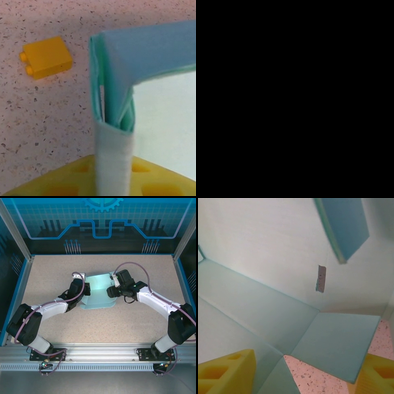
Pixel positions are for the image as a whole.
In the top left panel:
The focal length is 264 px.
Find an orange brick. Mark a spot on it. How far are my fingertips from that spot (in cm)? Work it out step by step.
Where the fingertips would meet: at (112, 169), depth ≈ 9.3 cm
Orange brick: at (47, 58), depth ≈ 24.5 cm
Ahead = object depth - fingertip depth = 24.5 - 9.3 = 15.2 cm
Right of the fingertips ≈ -5.8 cm
Down from the fingertips ≈ -4.8 cm
Distance = sqrt(ahead^2 + right^2 + down^2) = sqrt(15.2^2 + (-5.8)^2 + (-4.8)^2) = 17.0 cm
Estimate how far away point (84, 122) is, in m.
0.236
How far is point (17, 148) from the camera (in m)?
0.211
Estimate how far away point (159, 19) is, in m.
0.334
